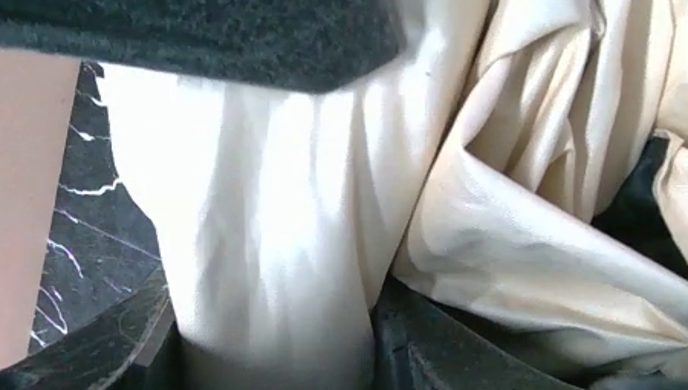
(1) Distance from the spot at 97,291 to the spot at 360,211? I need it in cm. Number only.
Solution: 16.4
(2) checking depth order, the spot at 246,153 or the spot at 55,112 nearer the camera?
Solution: spot at 246,153
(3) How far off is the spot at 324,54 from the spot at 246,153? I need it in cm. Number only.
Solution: 1.8
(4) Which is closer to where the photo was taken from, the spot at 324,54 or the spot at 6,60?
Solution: spot at 324,54
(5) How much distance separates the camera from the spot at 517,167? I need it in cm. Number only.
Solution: 11.1
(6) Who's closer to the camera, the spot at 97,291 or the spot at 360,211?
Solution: spot at 360,211
